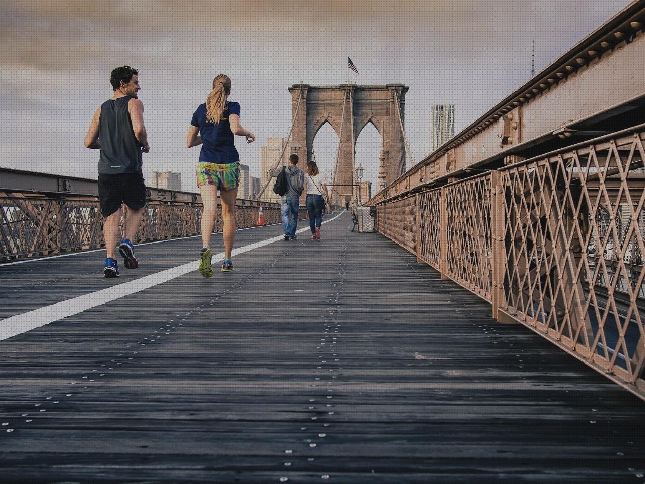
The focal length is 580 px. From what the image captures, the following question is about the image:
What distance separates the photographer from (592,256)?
12.4 meters

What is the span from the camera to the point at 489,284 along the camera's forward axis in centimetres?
303

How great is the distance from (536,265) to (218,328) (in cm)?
137

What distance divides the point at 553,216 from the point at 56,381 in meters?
1.84

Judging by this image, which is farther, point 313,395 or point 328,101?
point 328,101

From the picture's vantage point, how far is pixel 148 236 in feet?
30.5

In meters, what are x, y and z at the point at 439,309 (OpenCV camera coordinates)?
(0.62, 0.36, 3.08)

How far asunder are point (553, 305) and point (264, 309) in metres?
1.55

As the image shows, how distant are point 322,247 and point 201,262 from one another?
3911 millimetres

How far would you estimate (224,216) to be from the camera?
15.9 feet

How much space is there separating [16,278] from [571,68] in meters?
4.32

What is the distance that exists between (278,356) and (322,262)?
376cm

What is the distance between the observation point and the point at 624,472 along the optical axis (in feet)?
3.92

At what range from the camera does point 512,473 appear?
3.90 ft

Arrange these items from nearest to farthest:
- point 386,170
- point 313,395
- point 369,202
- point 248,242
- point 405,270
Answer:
1. point 313,395
2. point 405,270
3. point 248,242
4. point 369,202
5. point 386,170

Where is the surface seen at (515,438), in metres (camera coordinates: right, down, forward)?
(0.45, 0.46, 1.36)

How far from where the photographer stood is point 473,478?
1174mm

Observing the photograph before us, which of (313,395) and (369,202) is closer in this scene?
(313,395)

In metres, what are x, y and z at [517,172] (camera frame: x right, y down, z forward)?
(0.83, -0.29, 2.48)

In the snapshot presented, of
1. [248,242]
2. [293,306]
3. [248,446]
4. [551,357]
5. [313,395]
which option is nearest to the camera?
[248,446]

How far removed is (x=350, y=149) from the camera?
6262cm

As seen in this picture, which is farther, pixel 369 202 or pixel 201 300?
pixel 369 202

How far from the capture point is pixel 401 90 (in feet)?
203
